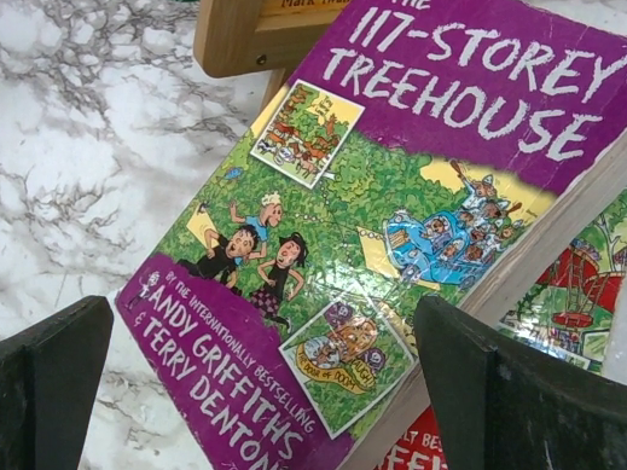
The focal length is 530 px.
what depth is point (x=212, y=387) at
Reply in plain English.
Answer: In camera coordinates, point (x=212, y=387) has a depth of 19.6 centimeters.
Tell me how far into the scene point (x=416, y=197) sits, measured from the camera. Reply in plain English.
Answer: The estimated depth of point (x=416, y=197) from the camera is 18.0 centimeters.
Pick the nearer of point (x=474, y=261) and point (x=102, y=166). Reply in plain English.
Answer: Comparing point (x=474, y=261) and point (x=102, y=166), the smaller distance from the camera belongs to point (x=474, y=261).
